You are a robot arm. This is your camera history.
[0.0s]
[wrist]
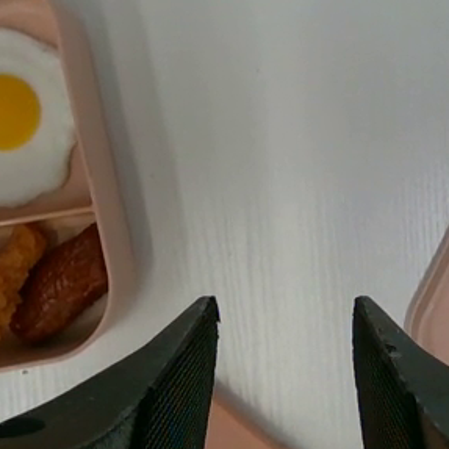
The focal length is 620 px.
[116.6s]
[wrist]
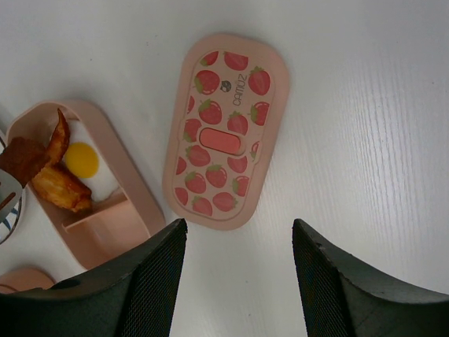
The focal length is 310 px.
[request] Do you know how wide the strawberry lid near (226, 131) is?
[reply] 4.1 inches.
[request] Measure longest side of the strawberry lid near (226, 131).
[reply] 7.4 inches.
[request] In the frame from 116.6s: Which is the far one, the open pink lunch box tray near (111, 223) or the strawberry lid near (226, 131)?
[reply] The open pink lunch box tray.
